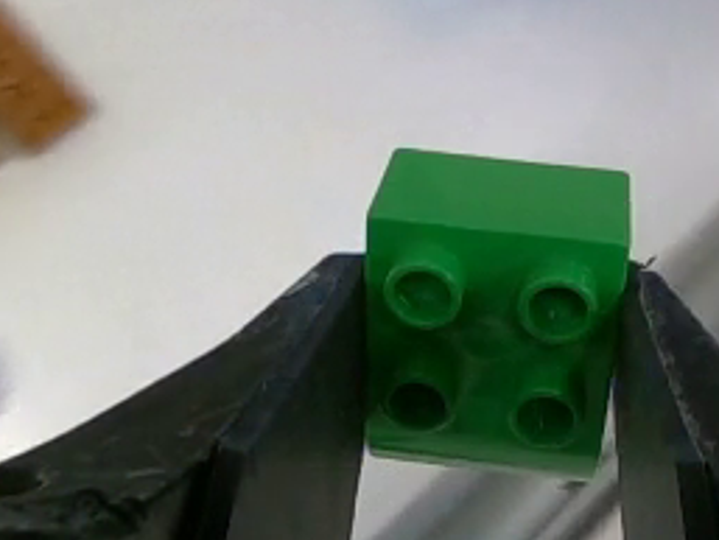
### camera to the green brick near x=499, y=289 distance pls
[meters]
approximately 0.139m

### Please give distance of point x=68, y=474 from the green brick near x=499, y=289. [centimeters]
approximately 7.0cm

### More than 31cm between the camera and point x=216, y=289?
yep

